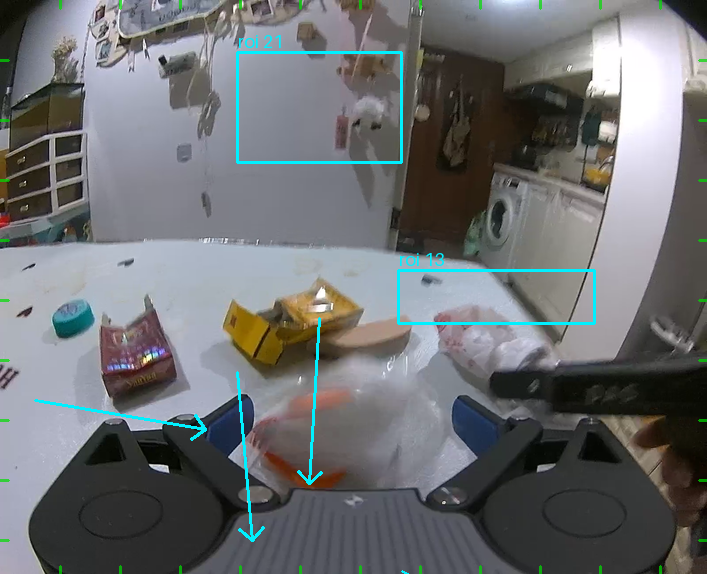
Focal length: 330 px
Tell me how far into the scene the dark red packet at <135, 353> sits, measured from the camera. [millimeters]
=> 196
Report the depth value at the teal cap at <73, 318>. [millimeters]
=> 237
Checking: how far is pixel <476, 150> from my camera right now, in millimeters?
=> 2607
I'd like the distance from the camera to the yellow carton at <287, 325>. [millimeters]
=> 231
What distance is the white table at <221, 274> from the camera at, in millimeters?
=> 373
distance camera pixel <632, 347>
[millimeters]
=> 1037
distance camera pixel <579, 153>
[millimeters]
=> 1830
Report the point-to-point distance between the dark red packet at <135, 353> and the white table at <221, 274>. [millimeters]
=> 194
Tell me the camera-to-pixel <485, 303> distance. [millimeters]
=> 358
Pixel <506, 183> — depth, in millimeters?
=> 2257
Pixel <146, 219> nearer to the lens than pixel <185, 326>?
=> No.
